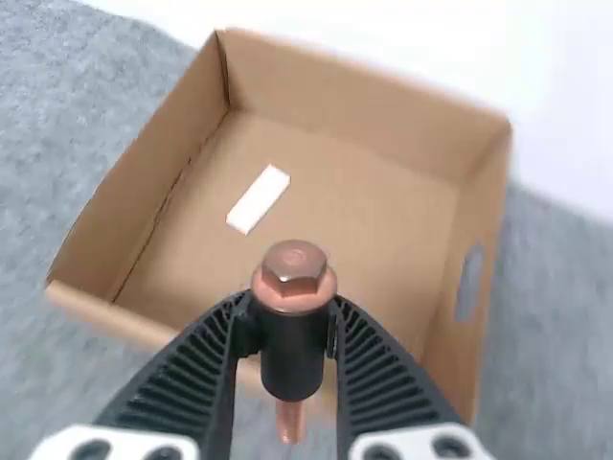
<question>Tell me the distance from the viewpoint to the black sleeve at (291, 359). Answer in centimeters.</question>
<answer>12 centimeters</answer>
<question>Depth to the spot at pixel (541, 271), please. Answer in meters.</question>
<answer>0.29 meters</answer>
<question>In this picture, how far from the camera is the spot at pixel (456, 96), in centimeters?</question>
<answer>27 centimeters</answer>
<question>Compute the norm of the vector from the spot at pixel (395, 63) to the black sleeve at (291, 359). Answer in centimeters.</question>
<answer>24 centimeters</answer>
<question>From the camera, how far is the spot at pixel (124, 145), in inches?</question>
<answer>12 inches</answer>
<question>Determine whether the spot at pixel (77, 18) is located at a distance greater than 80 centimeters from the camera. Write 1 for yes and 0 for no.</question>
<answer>0</answer>
